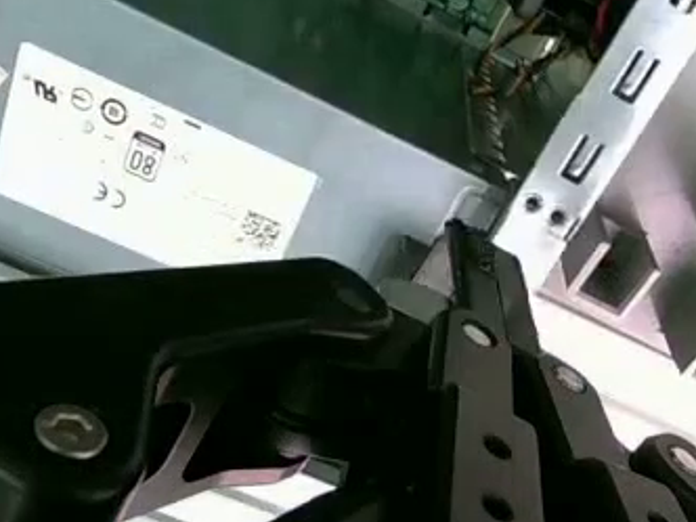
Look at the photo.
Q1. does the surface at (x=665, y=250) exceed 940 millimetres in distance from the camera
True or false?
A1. False.

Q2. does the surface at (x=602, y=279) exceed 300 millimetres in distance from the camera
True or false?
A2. True.

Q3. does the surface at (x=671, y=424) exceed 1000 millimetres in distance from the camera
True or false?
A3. False.

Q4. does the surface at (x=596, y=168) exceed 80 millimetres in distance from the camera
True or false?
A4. True.

